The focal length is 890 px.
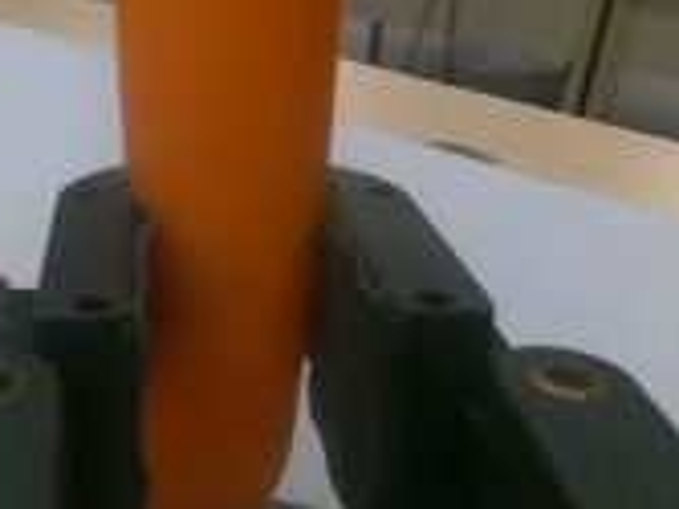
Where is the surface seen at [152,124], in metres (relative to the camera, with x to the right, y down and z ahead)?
(-0.018, -0.013, 0.084)

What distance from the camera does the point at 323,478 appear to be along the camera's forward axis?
0.255 meters

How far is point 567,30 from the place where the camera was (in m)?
1.462

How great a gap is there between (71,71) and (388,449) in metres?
0.404

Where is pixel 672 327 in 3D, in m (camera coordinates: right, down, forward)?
(0.106, 0.023, 0.322)

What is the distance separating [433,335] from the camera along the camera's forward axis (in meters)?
0.076

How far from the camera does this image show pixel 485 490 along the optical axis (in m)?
0.076

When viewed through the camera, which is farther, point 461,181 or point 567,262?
point 461,181

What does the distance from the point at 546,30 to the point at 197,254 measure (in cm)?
146.6

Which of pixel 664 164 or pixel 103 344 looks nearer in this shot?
pixel 103 344

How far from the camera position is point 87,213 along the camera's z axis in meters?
0.087

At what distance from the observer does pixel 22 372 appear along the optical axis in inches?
2.59

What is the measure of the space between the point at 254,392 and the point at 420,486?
0.082 ft

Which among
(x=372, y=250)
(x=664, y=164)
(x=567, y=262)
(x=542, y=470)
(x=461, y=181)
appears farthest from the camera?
(x=664, y=164)

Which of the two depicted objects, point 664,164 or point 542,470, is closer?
point 542,470

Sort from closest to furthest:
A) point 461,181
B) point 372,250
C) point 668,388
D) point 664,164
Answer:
point 372,250 → point 668,388 → point 461,181 → point 664,164

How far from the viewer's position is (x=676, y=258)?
0.355 meters

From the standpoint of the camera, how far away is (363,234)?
0.090m

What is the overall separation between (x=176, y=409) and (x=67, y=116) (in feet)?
1.103

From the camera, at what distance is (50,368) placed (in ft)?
0.222

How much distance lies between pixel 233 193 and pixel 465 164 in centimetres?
31.8

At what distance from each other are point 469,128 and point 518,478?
0.407 metres

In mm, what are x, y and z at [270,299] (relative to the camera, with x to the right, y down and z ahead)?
(-8, 5, 94)
